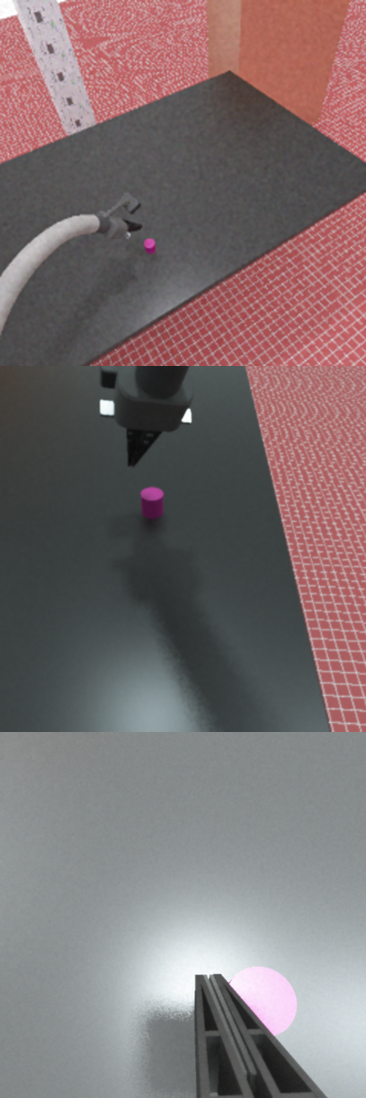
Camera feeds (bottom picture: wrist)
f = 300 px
To point right at the cylinder at (267, 997), I need to shift 4.1 cm right and 2.9 cm down.
The along-axis distance from the fingertips to the cylinder at (267, 997) works out to 4.2 cm.
